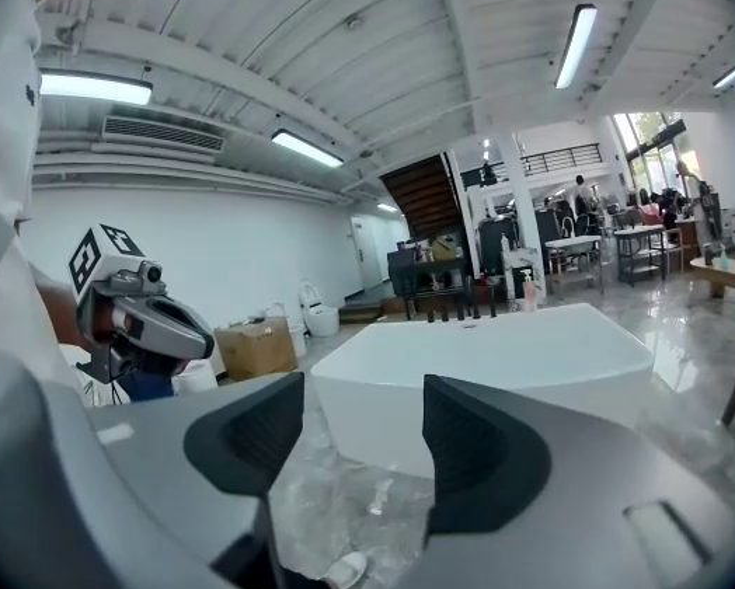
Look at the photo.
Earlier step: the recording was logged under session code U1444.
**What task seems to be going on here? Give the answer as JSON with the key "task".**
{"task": "using hand-held grippers near a white bathtub, exact goal unclear"}

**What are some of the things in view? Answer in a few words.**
Bathtub, cardboard box, toilet, grippers, ceiling lights, staircase

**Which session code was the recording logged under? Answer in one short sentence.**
The recording was logged under session code U1444.

**What's the distance from my viewpoint to the spot at [529, 292]? Roughly is fine.**
1.1 m.

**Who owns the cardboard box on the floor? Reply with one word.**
Unknown

